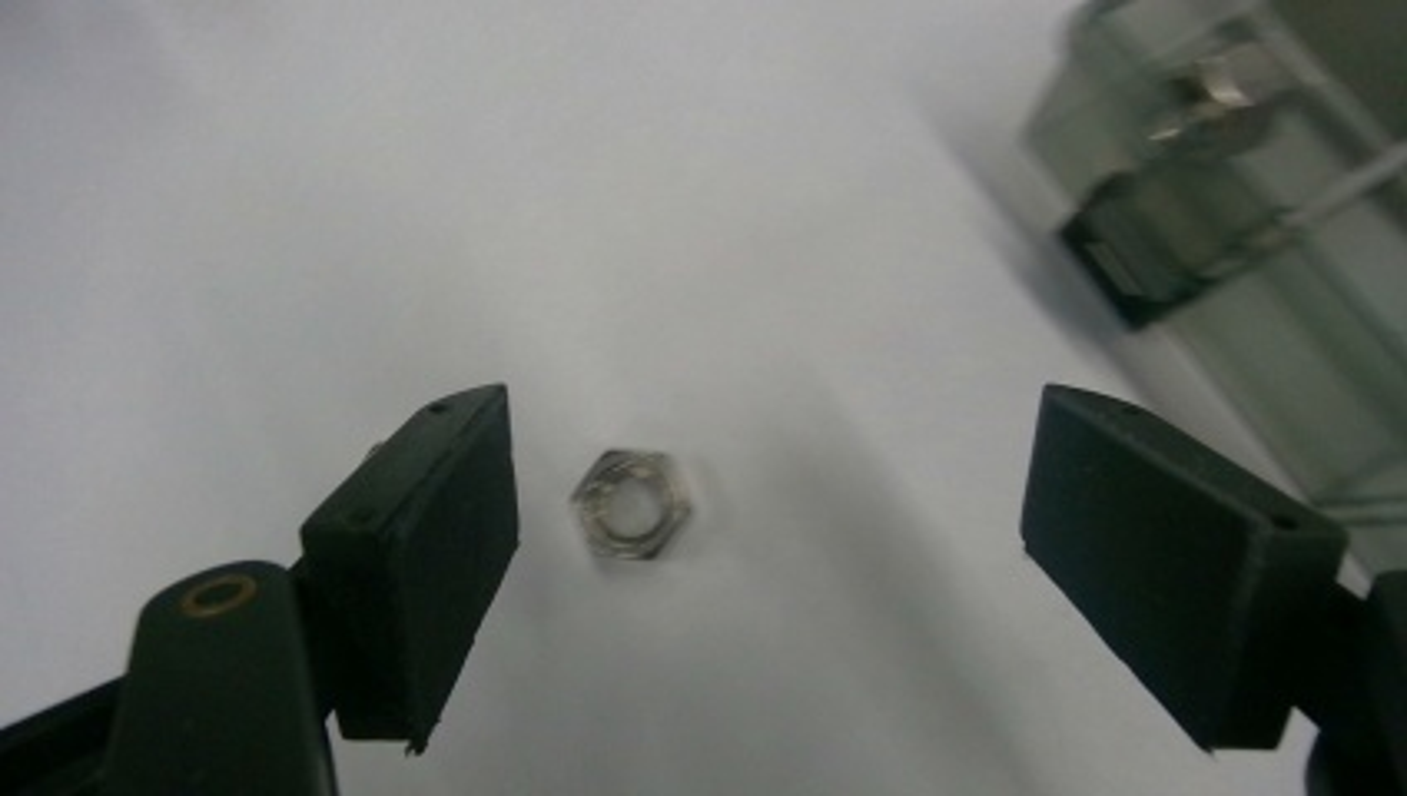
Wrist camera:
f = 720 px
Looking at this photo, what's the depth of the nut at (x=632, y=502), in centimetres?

14.9

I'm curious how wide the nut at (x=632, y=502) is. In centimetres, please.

2.3

